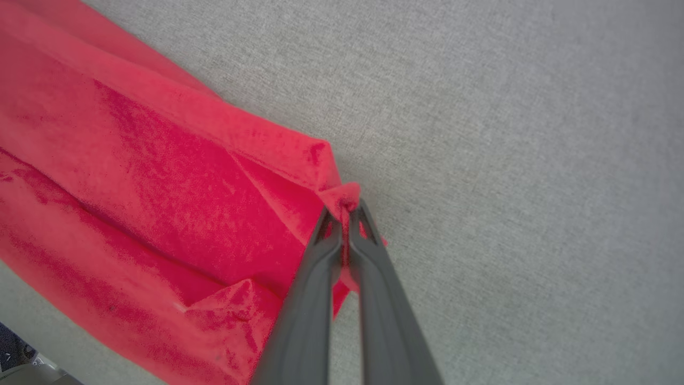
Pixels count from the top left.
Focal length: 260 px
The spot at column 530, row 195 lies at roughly 16.2 centimeters from the camera.
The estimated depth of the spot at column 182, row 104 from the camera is 15.6 centimeters.
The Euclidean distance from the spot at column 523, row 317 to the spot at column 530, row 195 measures 7.5 centimeters.
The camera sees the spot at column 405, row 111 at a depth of 16.5 centimeters.
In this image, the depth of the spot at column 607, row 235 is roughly 16.0 centimeters.
